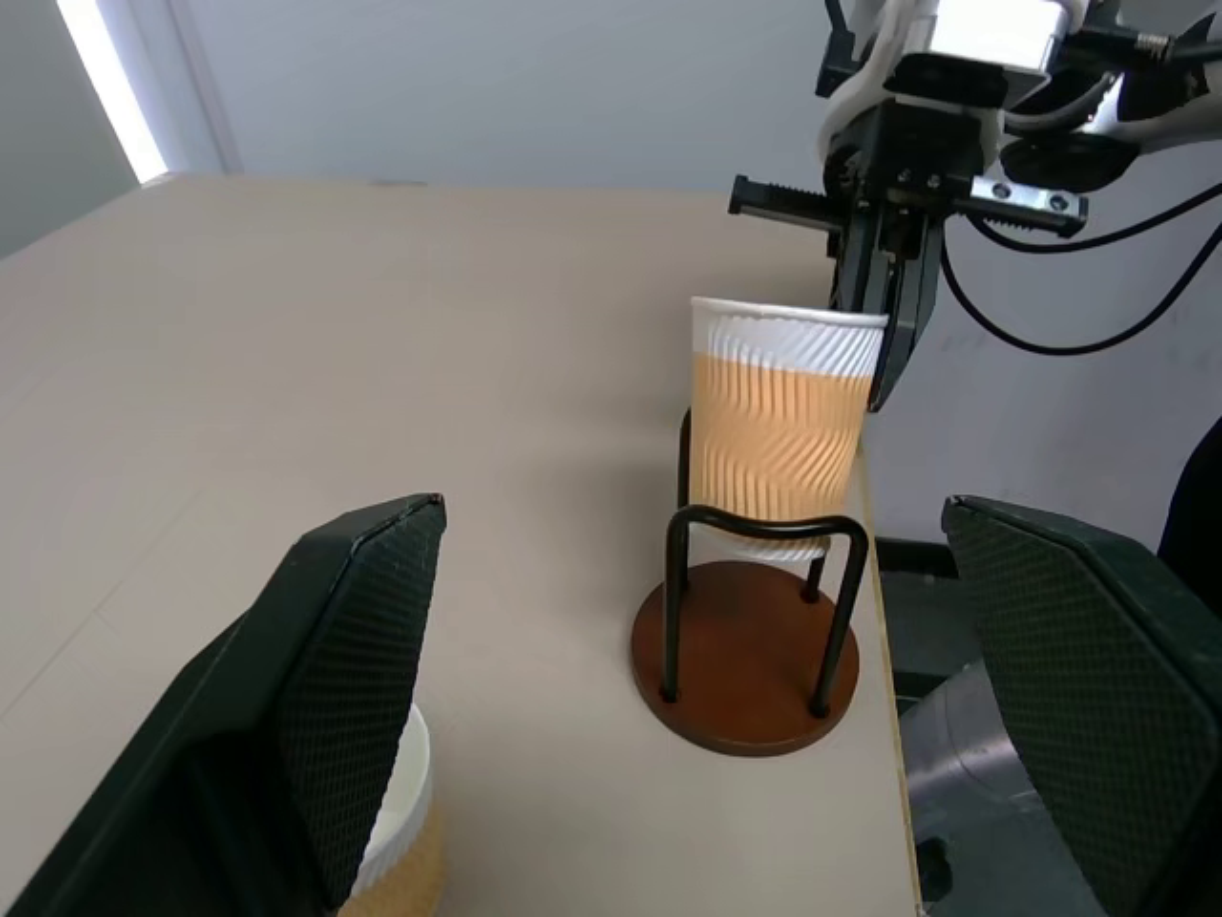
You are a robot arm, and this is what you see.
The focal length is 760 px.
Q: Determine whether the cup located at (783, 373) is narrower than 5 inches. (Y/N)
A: Y.
